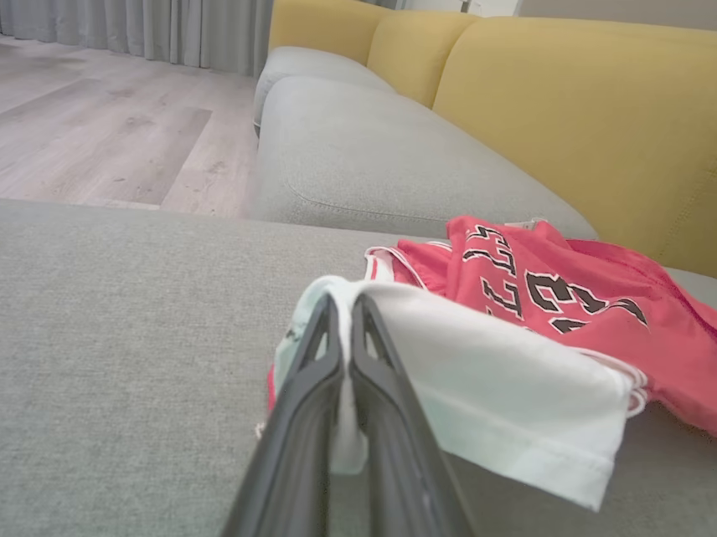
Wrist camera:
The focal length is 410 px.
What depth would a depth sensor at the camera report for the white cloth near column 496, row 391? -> 123 mm.
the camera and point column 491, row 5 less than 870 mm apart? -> No.
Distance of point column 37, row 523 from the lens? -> 129 mm.
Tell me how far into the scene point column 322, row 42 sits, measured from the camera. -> 2479 mm.
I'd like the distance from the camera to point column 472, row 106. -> 1269 mm.
